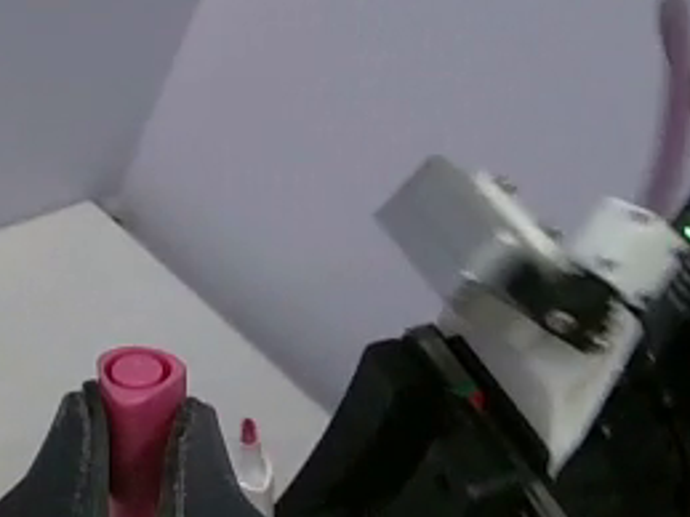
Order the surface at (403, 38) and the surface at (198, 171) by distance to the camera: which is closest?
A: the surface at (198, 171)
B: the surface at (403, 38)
B
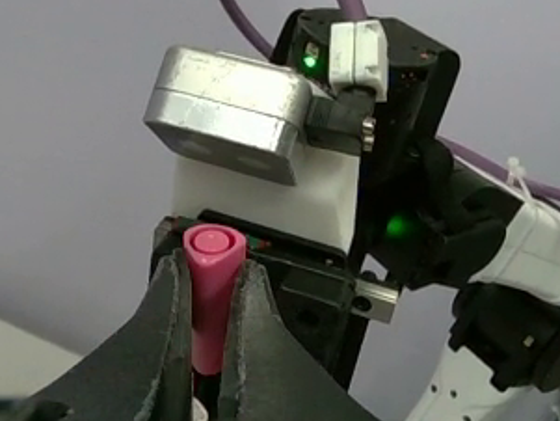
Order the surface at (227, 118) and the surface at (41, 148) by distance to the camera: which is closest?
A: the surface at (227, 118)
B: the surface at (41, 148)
A
